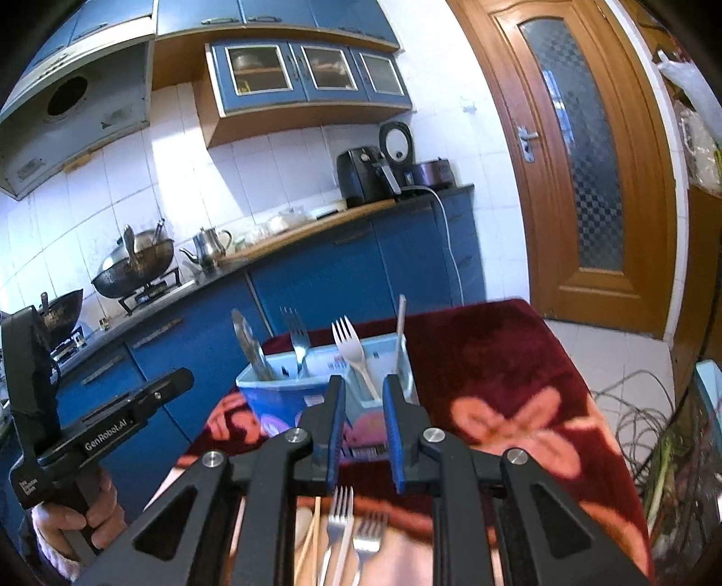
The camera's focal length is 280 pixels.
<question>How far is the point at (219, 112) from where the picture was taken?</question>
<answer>0.687 meters</answer>
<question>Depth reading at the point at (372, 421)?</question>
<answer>0.251 meters</answer>
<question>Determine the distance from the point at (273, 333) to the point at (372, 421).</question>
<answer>0.566 meters</answer>
